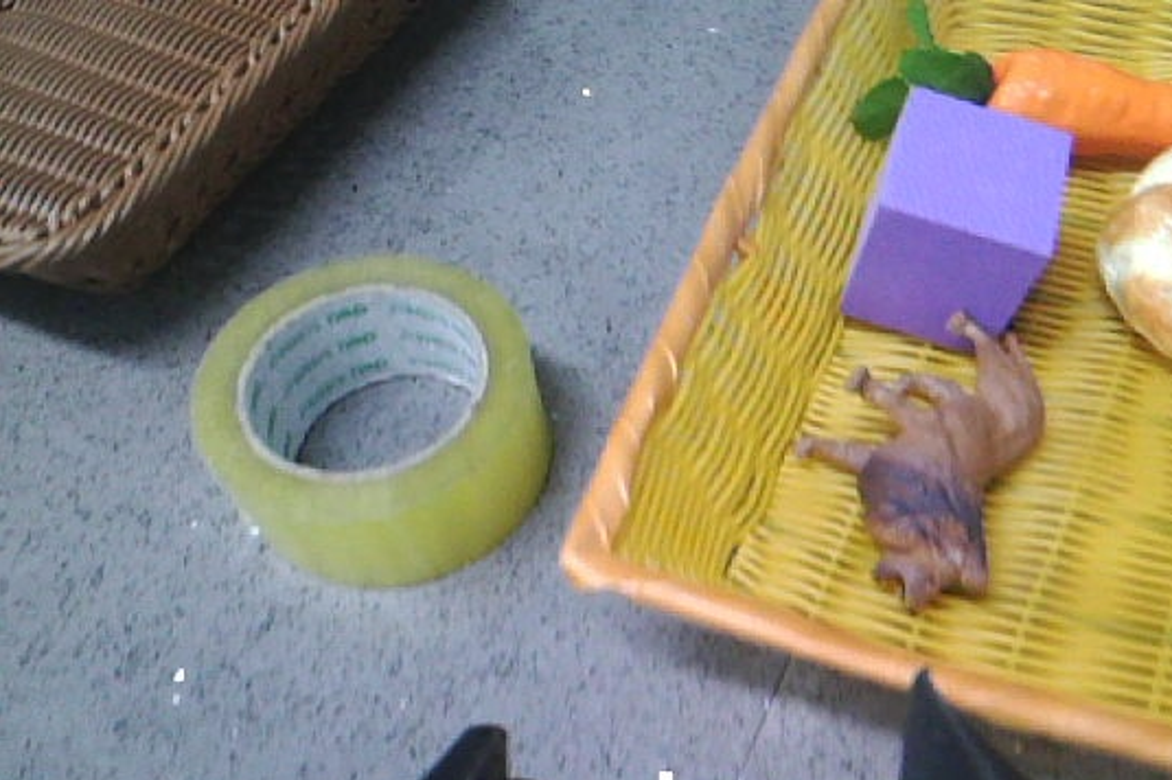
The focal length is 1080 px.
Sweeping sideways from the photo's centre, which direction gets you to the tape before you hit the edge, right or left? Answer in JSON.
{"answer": "left"}
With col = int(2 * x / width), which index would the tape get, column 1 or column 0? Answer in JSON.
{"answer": "column 0"}
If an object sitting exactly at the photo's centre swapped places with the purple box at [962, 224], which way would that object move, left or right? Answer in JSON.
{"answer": "right"}
